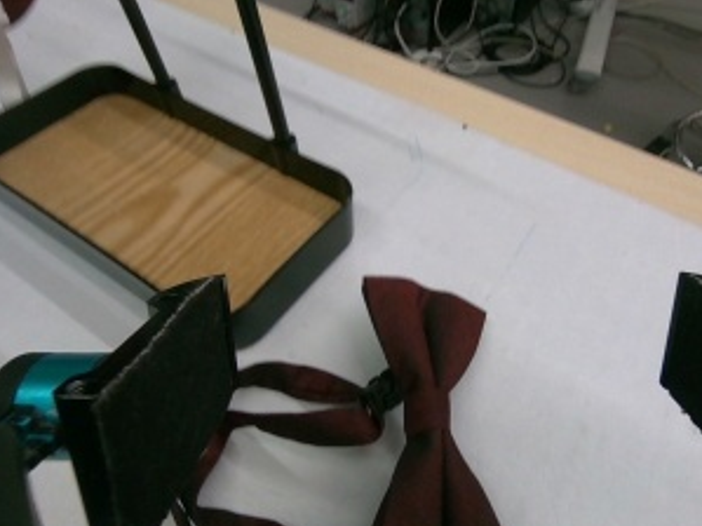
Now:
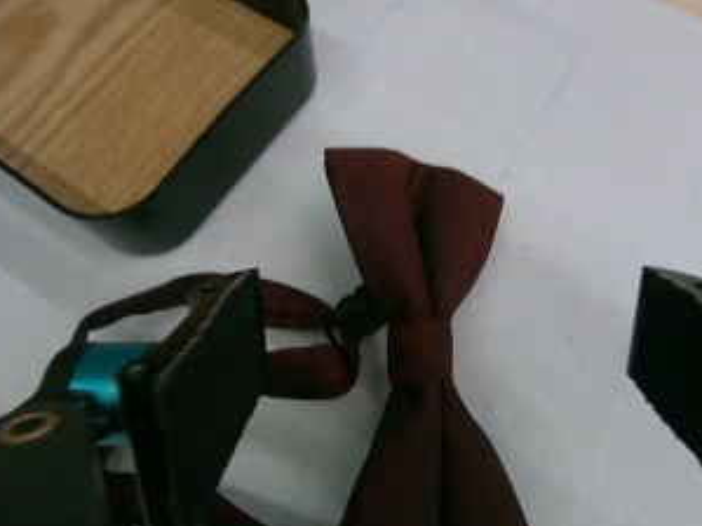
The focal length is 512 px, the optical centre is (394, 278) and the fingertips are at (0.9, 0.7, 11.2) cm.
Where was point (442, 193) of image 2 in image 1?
[442, 308]
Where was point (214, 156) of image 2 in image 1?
[286, 281]
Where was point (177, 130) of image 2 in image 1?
[256, 266]
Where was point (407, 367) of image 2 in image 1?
[418, 420]
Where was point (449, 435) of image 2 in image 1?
[448, 470]
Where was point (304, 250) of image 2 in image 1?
[343, 349]
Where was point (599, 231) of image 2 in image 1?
[558, 337]
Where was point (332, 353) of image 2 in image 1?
[364, 416]
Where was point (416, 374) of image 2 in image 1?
[424, 424]
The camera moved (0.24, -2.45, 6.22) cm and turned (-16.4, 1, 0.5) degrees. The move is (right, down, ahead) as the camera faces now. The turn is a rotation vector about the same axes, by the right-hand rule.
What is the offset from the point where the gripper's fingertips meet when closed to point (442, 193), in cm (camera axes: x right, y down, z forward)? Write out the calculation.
In image 1: (442, 308)
Lens distortion: small
Without the rotation = (442, 308) rotated by (16.4, -1, -0.5) degrees = (434, 159)
Shift in y = 159 − 193 = -34 px
Pixels from centre = 159 − 278 = -119 px
Depth = (focal length × move down − pixels from centre × move ahead) ÷ shift = (512 × (-2.45) − (-119) × 6.22) ÷ (-34) = (-1254.4 − (-740.18)) ÷ (-34) = -514.22 ÷ (-34) = 15.1 cm
Right of the camera = (x − centre x) × depth ÷ focal length = (442 − 394) × 15.1 ÷ 512 = 1.4 cm
Down from the camera = (y − centre y) × depth ÷ focal length = (193 − 278) × 15.1 ÷ 512 = -2.5 cm
Offset = (right, down, depth) − fingertips = (1.4, -2.5, 15.1) − (0.9, 0.7, 11.2) = (0.5, -3.2, 3.9) cm
Would the fingertips close on that exact spot? no
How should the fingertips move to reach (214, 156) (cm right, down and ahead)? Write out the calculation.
In image 1: (286, 281)
Lens distortion: small
Without the rotation = (286, 281) rotated by (16.4, -1, -0.5) degrees = (271, 131)
Shift in x = 271 − 214 = 57 px
Pixels from centre = 271 − 394 = -123 px
Depth = (focal length × move right − pixels from centre × move ahead) ÷ shift = (512 × 0.24 − (-123) × 6.22) ÷ 57 = (122.88 − (-765.06)) ÷ 57 = 887.94 ÷ 57 = 15.6 cm
Right of the camera = (x − centre x) × depth ÷ focal length = (214 − 394) × 15.6 ÷ 512 = -5.5 cm
Down from the camera = (y − centre y) × depth ÷ focal length = (156 − 278) × 15.6 ÷ 512 = -3.7 cm
Offset = (right, down, depth) − fingertips = (-5.5, -3.7, 15.6) − (0.9, 0.7, 11.2) = (-6.4, -4.4, 4.4) cm
Would the fingertips close on that exact spot? no
